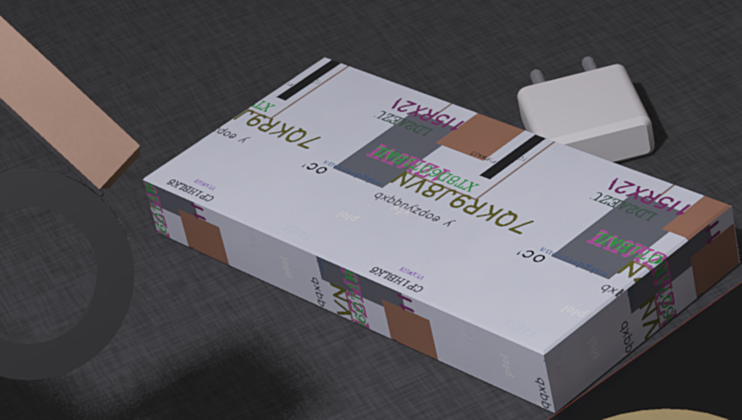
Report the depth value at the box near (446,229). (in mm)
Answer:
Its depth is about 871 millimetres.
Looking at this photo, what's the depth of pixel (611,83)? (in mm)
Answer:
Depth: 940 millimetres.
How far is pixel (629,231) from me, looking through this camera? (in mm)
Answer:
It's 851 millimetres away.
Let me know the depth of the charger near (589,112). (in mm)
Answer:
The depth is 928 millimetres.
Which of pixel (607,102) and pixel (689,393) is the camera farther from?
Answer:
The farther one is pixel (607,102).
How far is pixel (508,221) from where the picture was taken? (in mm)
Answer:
Roughly 868 millimetres from the viewpoint.
